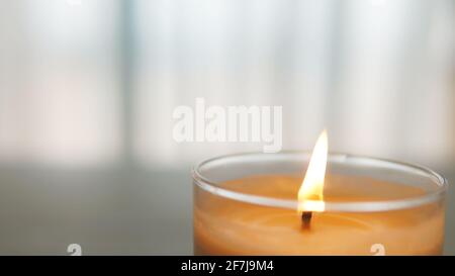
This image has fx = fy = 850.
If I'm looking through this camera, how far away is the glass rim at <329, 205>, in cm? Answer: 23.7 cm
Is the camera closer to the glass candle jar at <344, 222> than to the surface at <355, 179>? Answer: yes
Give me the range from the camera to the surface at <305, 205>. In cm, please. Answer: 24.0 cm
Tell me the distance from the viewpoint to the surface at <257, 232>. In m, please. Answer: 0.242 m
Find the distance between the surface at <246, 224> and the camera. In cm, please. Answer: 24.4 cm
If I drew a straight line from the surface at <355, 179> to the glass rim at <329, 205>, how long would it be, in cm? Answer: 6.2 cm
